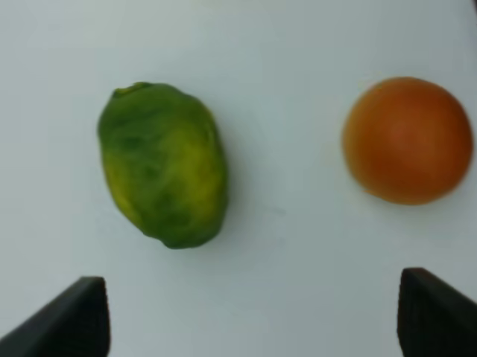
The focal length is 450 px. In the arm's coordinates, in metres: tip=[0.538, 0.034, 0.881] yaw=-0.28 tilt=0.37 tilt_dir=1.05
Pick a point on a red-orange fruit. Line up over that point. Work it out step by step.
Red-orange fruit: pixel (408, 140)
Spot straight below the gripper: (218, 234)
Offset right in the image ≈ 0.090 m
Offset up in the image ≈ 0.046 m
Image right, in the arm's axes = (cos(yaw), sin(yaw)) = (cos(-0.28), sin(-0.28)) = (0.961, -0.276)
Image up, in the arm's axes = (-sin(yaw), cos(yaw)) = (0.276, 0.961)
Move = offset right × image right + offset up × image up = 0.090 × (0.961, -0.276) + 0.046 × (0.276, 0.961) = (0.099, 0.019) m
Goal = tip + move = (0.538, 0.034) + (0.099, 0.019) = (0.637, 0.053) m
Length of the move = √(0.099² + 0.019²) = 0.101 m
Lined up before the move (within 0.02 m)? 0.101 ≥ 0.02, so no
